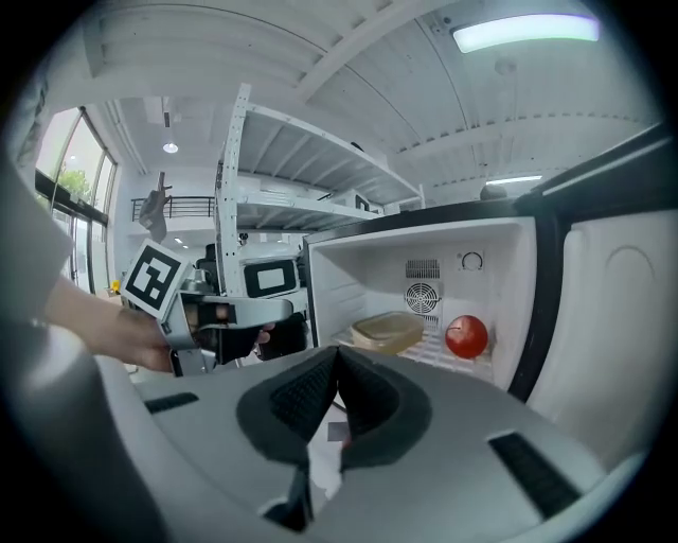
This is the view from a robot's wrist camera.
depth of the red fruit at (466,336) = 22.3 centimeters
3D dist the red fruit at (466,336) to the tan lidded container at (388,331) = 15.0 centimeters
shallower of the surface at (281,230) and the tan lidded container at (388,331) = the tan lidded container at (388,331)
